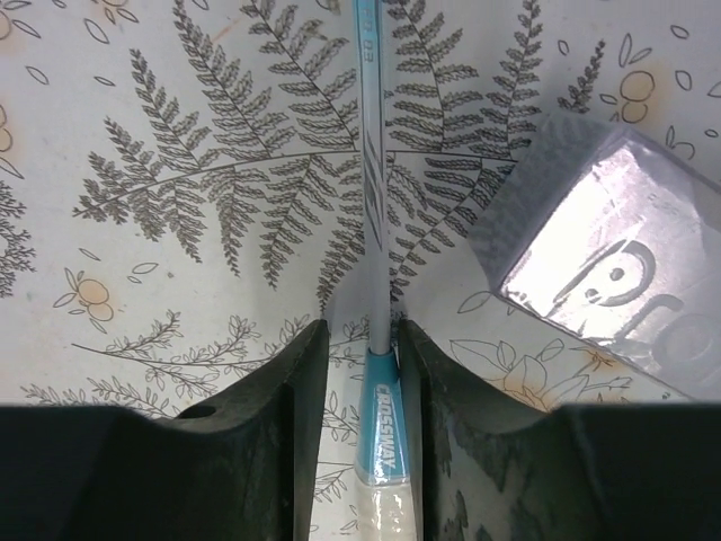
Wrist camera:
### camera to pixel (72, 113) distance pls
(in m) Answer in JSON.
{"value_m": 0.124}

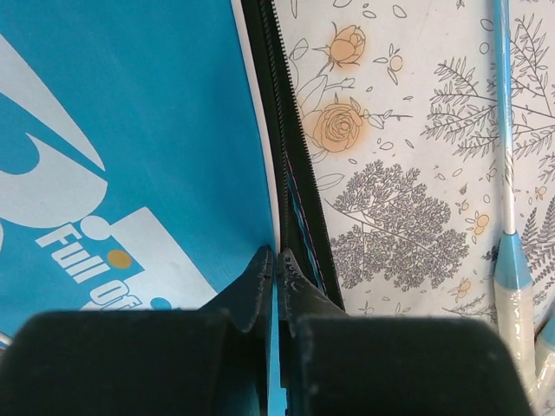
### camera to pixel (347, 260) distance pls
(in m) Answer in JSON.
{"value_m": 0.222}

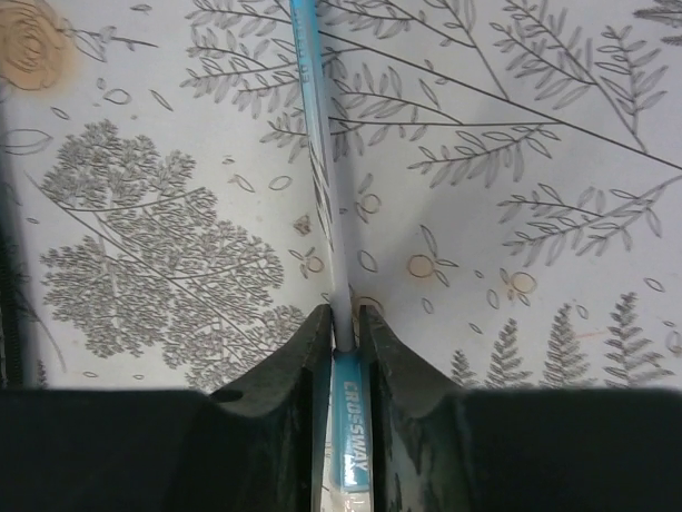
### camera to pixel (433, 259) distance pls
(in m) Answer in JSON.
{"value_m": 0.143}

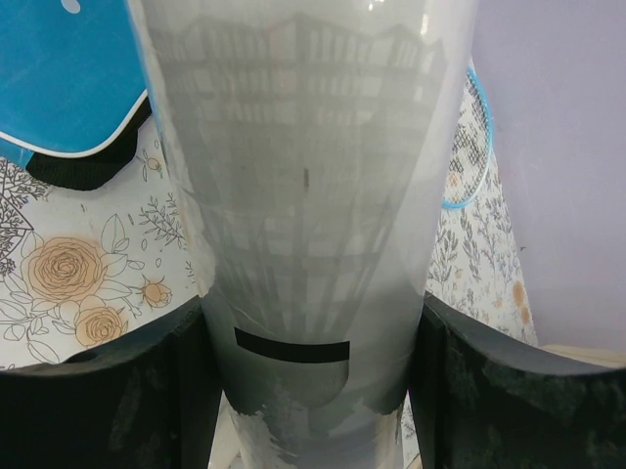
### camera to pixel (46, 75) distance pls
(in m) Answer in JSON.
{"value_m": 0.214}

